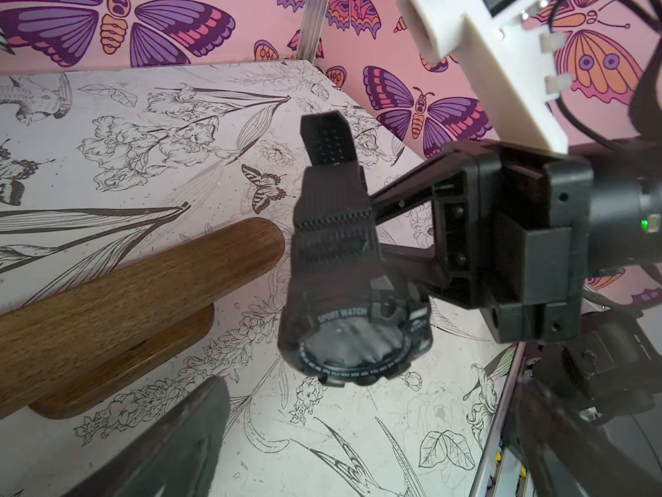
Relative to the camera, the wooden stand at (x=31, y=350) sits at a depth of 170 mm.
Horizontally, the wooden stand at (x=31, y=350) is offset from the gripper to the left.
